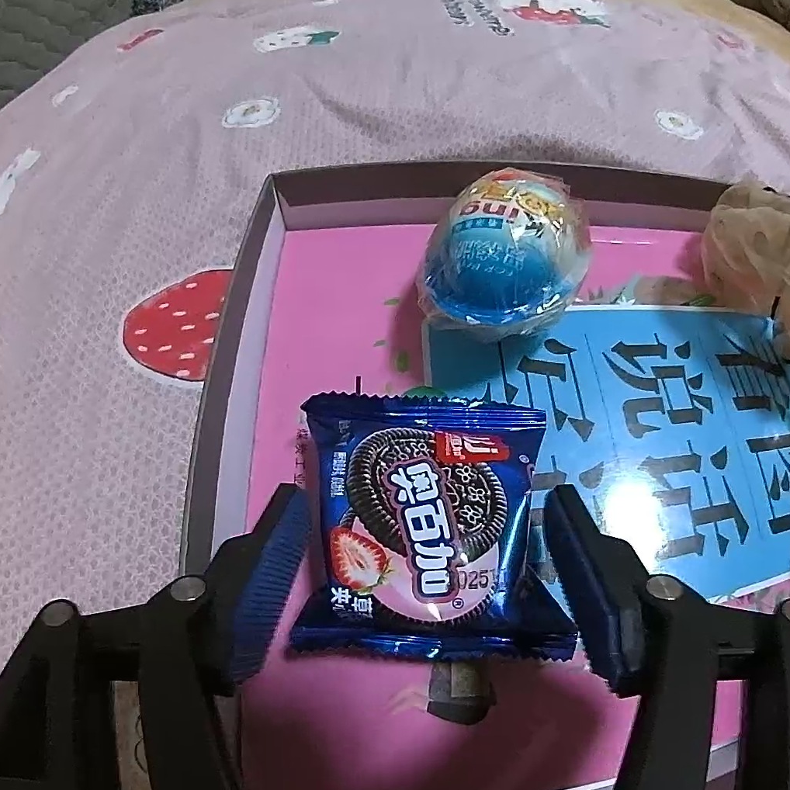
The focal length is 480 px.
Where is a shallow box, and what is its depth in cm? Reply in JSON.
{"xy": [253, 272], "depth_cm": 16.0}
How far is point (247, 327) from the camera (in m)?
0.153
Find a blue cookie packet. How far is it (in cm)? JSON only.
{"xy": [431, 521], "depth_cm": 11.0}
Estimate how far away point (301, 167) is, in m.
0.216
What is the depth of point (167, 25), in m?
0.394
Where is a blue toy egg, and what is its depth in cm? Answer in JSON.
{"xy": [505, 257], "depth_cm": 13.4}
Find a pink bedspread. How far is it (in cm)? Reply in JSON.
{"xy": [74, 241], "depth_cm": 19.4}
